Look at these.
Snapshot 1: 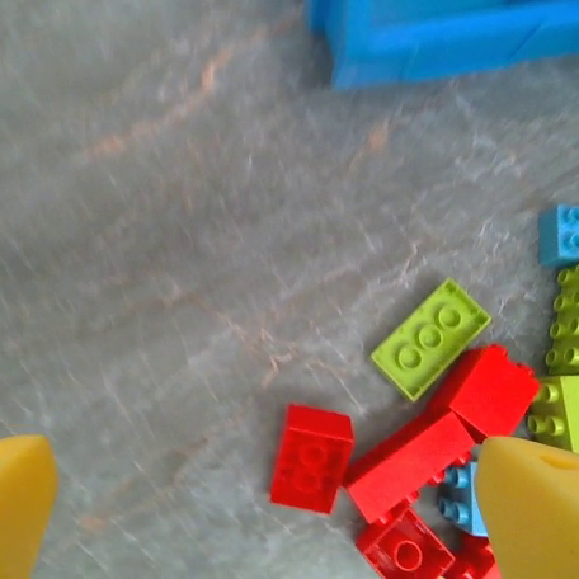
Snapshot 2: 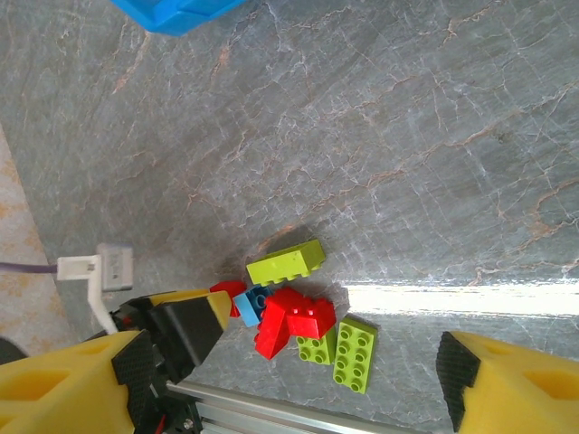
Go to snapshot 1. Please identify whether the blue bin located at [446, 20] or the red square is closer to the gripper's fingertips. the red square
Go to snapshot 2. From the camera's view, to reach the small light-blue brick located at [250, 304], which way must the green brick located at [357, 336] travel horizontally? left
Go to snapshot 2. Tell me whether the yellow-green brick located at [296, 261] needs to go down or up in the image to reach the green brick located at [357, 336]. down
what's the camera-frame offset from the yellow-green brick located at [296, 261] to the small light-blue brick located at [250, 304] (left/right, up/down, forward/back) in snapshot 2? left by 1.7 inches / down by 1.8 inches / forward by 1.6 inches
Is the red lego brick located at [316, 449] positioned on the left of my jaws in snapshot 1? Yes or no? no
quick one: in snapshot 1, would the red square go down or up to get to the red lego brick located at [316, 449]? up
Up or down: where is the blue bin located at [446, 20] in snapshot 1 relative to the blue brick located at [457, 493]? up
